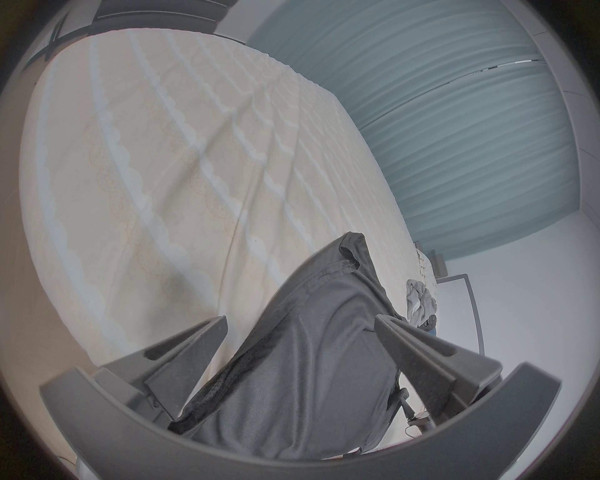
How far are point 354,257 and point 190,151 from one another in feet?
0.888

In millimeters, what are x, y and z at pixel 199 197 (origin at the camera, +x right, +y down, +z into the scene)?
(-92, -39, 132)

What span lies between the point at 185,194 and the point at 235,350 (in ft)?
0.469

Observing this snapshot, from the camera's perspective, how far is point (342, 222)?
31.7 centimetres

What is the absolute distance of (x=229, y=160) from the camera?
0.534ft

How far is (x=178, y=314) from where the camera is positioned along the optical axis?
0.324ft

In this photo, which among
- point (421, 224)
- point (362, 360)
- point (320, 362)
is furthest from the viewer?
point (421, 224)

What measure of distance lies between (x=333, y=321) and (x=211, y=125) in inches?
11.89

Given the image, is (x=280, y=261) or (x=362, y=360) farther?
(x=362, y=360)

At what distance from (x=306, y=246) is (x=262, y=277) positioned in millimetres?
82

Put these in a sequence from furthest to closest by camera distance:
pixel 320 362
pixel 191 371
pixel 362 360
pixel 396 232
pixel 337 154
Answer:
pixel 396 232 → pixel 337 154 → pixel 362 360 → pixel 320 362 → pixel 191 371

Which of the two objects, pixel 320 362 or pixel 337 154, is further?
pixel 337 154

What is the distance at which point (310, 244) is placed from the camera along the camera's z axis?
22.7cm

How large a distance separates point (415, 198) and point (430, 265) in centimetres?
64.9

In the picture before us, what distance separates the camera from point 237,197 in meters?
0.160

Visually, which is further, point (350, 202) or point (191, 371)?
point (350, 202)

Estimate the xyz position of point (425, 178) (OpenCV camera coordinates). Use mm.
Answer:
(1156, -558, 1199)

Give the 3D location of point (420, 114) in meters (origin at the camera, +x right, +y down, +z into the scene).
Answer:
(1.004, -1.032, 0.921)

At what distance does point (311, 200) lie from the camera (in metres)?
0.258

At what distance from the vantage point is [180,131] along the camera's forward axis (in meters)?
0.125

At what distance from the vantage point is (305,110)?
37.4cm

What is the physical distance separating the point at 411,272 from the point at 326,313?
86.5cm

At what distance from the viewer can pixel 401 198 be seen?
1410mm
